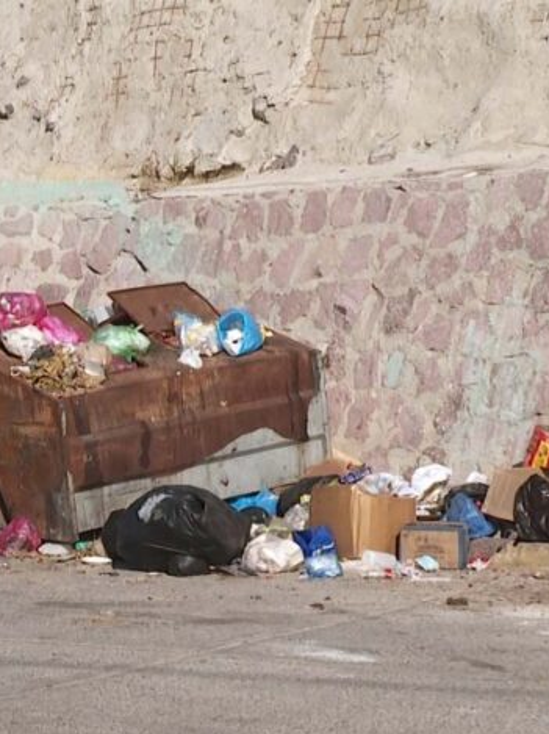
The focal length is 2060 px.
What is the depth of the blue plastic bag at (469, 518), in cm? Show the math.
Endpoints: (446, 499), (495, 534)
True size ~ 37.7 cm
Size in pixels = sqrt((495 - 446)**2 + (534 - 499)**2) = 60 px
Distance = focal length * true size / size in pixels = 2060 * 37.7 / 60 = 1294.4 cm
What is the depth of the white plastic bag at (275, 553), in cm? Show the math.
Endpoints: (240, 559), (304, 558)
True size ~ 38.6 cm
Size in pixels = sqrt((304 - 240)**2 + (559 - 558)**2) = 64 px
Distance = focal length * true size / size in pixels = 2060 * 38.6 / 64 = 1242.4 cm
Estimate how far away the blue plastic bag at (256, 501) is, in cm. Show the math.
Endpoints: (227, 500), (278, 507)
True size ~ 35.9 cm
Size in pixels = sqrt((278 - 227)**2 + (507 - 500)**2) = 51 px
Distance = focal length * true size / size in pixels = 2060 * 35.9 / 51 = 1450.1 cm
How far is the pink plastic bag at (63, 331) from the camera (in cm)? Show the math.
Endpoints: (45, 313), (77, 345)
True size ~ 31.0 cm
Size in pixels = sqrt((77 - 45)**2 + (345 - 313)**2) = 45 px
Distance = focal length * true size / size in pixels = 2060 * 31.0 / 45 = 1419.1 cm
